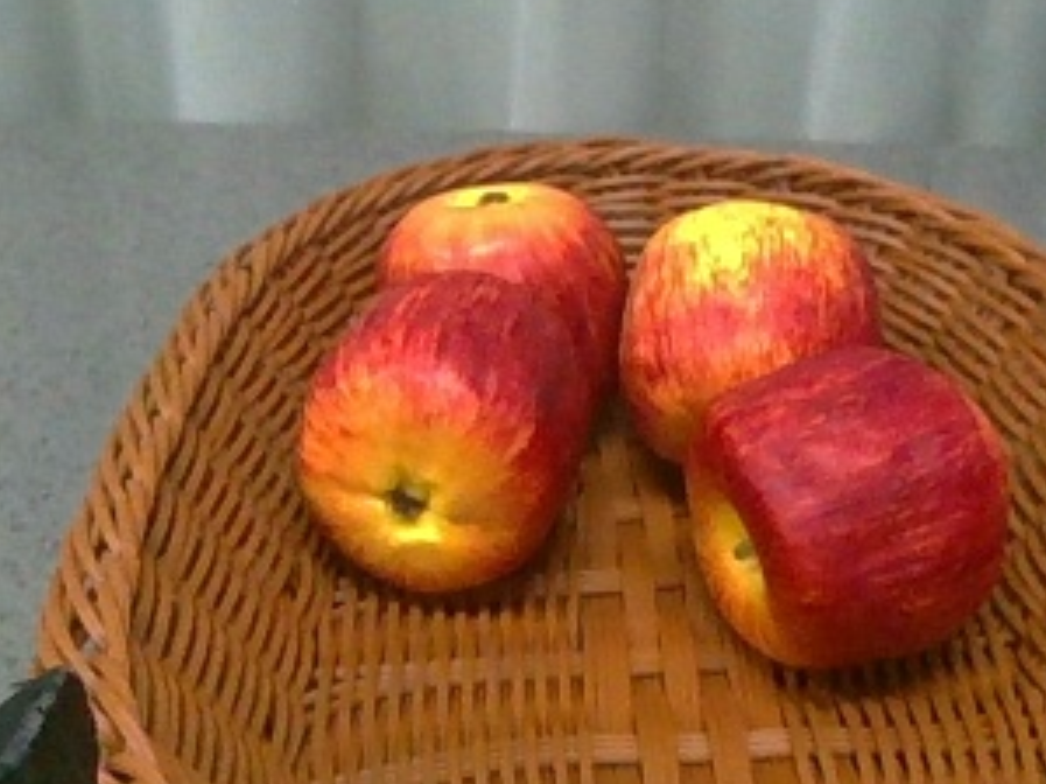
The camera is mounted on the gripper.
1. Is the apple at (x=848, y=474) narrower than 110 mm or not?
yes
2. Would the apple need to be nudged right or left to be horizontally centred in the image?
left
